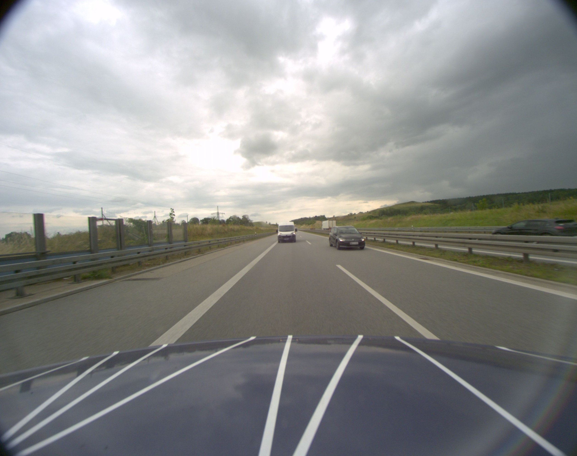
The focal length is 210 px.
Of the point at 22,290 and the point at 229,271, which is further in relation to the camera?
the point at 229,271

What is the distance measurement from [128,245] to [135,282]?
681cm

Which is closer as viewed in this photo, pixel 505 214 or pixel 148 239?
pixel 148 239

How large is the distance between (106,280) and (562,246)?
1349 cm

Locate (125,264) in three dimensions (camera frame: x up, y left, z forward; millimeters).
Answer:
(-1408, 6275, 8051)

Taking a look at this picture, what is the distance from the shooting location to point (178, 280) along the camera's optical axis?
719 centimetres

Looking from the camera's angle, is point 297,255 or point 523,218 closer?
point 297,255

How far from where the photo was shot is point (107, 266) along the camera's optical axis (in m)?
7.29

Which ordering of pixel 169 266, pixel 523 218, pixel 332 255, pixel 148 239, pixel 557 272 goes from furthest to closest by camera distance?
1. pixel 523 218
2. pixel 148 239
3. pixel 332 255
4. pixel 169 266
5. pixel 557 272

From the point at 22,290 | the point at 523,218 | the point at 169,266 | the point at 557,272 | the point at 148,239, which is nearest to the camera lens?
the point at 22,290

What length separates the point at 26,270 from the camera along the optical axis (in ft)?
17.2

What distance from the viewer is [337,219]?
2757 inches

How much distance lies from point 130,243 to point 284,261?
9636 millimetres

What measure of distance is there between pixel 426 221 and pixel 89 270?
45.0m

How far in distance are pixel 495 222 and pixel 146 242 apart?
3527cm

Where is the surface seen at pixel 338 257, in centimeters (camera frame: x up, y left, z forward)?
(-162, -271, 1130)

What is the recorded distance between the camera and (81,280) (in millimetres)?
6888

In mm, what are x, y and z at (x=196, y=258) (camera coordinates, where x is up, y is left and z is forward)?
(-1880, 5591, 12637)

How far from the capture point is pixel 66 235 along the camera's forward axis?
36.9 ft

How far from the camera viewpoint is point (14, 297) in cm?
557

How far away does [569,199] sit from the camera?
63.3 ft

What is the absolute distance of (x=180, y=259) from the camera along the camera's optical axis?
1205 centimetres

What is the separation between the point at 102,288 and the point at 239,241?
21.8 meters
